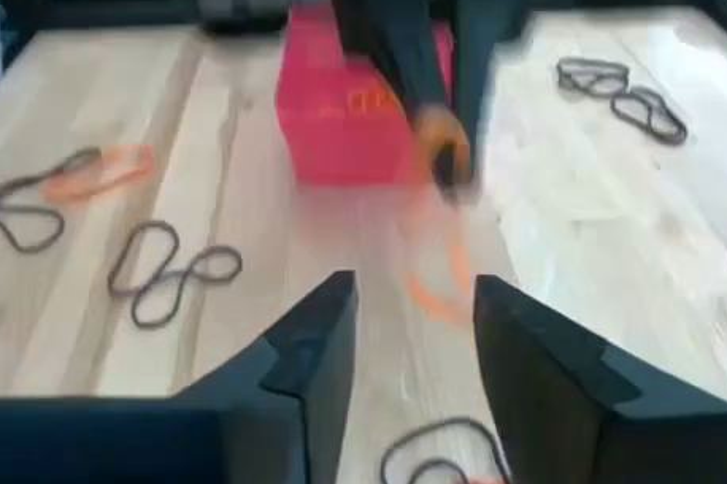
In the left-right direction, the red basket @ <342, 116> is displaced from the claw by 1.2 inches left.
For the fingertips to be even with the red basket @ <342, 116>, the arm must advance 8.9 inches.
